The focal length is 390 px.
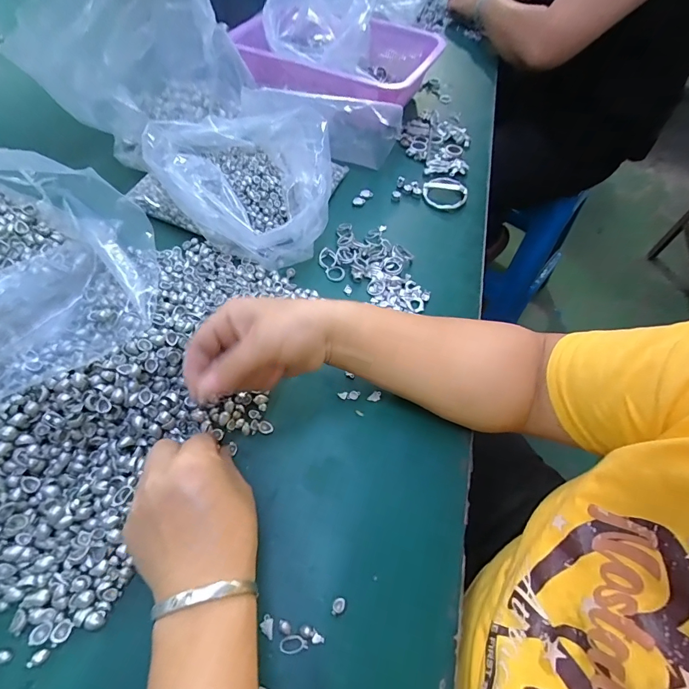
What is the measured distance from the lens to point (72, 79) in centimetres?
43.5

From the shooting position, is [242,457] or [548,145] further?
[548,145]

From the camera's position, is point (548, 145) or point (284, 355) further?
point (548, 145)

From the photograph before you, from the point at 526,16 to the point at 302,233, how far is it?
1.777 feet

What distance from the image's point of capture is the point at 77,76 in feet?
1.43

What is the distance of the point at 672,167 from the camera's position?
1493mm

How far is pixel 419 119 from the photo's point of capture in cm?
59.5

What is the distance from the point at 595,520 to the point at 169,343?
0.33 metres

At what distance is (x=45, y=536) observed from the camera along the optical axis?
0.880ft

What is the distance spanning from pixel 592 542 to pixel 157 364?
0.33m

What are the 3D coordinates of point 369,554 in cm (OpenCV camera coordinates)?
(1.8, 15.6, 28.7)

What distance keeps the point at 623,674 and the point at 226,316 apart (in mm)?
289

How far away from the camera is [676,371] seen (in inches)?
8.60

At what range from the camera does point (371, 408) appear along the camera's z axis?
1.148 ft

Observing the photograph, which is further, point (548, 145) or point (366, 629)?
point (548, 145)

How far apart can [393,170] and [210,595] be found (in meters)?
0.53

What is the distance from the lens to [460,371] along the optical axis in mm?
308

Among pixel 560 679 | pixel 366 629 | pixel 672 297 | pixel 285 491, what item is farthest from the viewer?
pixel 672 297

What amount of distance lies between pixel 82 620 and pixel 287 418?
18.8cm

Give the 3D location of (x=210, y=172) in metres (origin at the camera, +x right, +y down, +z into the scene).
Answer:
(-0.152, -0.195, 0.439)

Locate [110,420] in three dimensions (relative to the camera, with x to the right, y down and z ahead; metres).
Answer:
(-0.185, 0.060, 0.305)

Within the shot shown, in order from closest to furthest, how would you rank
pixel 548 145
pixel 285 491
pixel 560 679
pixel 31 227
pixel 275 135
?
pixel 560 679, pixel 285 491, pixel 31 227, pixel 275 135, pixel 548 145

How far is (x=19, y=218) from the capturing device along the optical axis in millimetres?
351
